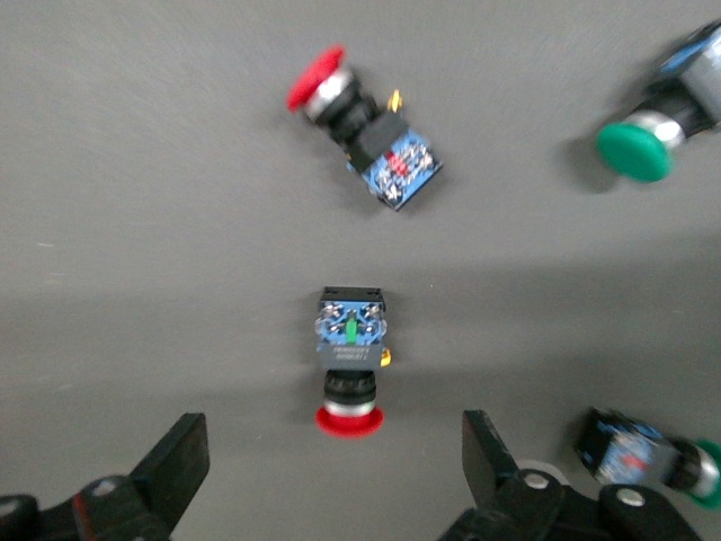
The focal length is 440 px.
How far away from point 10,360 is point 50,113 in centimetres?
14.8

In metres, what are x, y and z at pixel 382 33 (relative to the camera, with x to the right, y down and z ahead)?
(0.010, -0.125, 0.225)

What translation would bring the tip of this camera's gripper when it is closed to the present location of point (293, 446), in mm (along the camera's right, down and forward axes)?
(-35, 47, 114)

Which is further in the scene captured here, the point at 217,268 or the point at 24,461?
the point at 24,461

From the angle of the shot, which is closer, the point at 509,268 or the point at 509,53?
the point at 509,53

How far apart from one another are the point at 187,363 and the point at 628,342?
0.27m

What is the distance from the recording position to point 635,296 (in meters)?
0.26

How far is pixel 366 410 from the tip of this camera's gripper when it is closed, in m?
0.08

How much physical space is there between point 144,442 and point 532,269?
26.2 centimetres

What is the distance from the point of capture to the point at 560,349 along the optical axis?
26.7cm

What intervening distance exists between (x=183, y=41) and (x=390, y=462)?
27.3cm

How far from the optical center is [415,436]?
0.912 feet

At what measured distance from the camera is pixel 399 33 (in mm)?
225

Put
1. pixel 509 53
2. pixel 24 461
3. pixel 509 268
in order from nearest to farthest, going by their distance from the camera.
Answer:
pixel 509 53 < pixel 509 268 < pixel 24 461

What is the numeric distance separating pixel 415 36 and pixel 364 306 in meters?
0.14

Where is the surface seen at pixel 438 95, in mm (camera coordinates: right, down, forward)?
(40, -96, 232)

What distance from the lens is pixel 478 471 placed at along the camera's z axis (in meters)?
0.13

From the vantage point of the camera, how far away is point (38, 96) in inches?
8.97

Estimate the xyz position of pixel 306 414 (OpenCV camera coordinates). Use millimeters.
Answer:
(-36, 87, 273)

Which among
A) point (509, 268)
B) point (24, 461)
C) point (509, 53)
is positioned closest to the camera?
point (509, 53)

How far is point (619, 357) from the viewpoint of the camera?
26.9 cm

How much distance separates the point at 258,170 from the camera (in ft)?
0.78

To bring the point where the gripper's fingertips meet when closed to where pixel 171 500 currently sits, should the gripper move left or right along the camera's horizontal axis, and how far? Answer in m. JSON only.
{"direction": "left", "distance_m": 0.044}

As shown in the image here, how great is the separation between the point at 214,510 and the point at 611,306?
284 millimetres

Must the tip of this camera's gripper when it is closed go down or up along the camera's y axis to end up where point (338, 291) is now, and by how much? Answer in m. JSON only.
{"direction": "up", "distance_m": 0.053}

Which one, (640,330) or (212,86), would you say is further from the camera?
(640,330)

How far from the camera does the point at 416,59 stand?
0.748 ft
